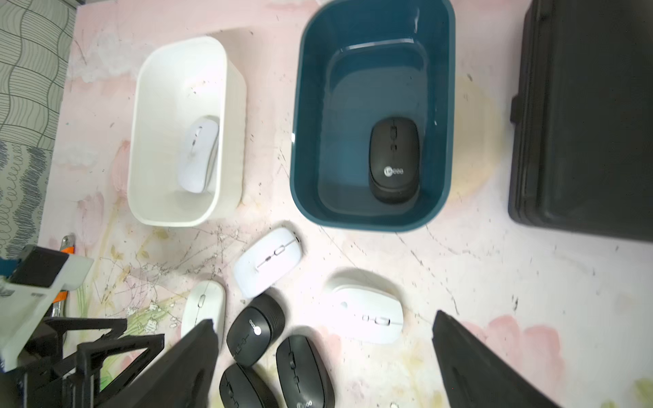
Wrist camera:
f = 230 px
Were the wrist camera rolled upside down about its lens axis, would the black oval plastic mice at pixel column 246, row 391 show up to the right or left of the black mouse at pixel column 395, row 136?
right

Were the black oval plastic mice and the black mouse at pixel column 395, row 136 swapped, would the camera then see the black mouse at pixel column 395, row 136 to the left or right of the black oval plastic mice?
left

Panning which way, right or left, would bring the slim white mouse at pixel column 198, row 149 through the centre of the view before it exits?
left

